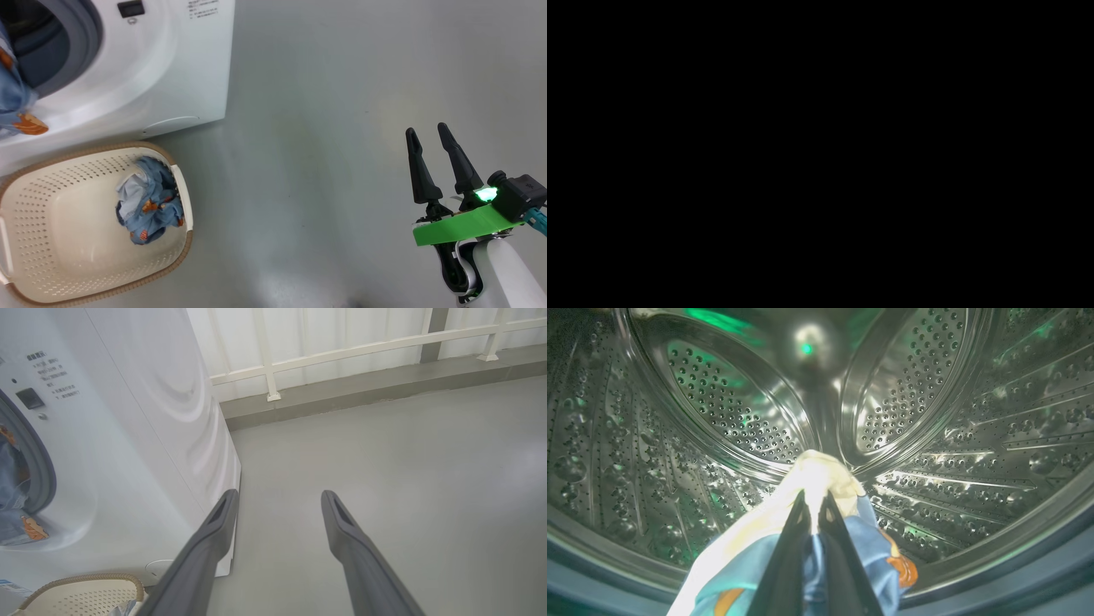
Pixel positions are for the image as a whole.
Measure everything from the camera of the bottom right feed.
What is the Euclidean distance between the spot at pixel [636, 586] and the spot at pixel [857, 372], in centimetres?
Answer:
33.7 cm.
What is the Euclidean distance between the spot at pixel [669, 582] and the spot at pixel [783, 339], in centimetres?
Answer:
29.3 cm.
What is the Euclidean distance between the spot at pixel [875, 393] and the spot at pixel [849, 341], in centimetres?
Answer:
8.5 cm.
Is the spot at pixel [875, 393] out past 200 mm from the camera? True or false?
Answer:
True.
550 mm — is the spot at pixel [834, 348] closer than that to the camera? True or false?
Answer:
True.
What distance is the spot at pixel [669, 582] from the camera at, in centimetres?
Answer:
14.7 cm.
